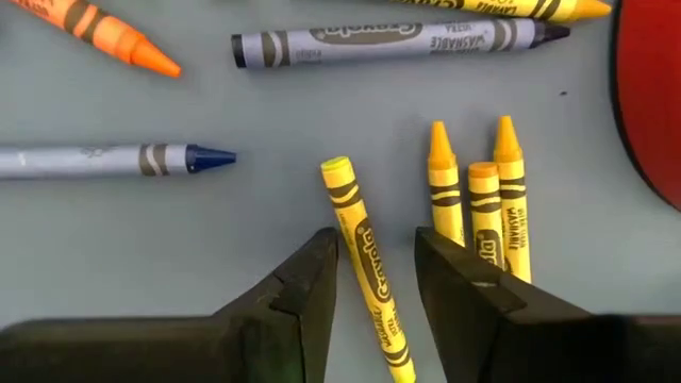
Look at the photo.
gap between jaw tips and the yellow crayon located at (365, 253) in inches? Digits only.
0.3

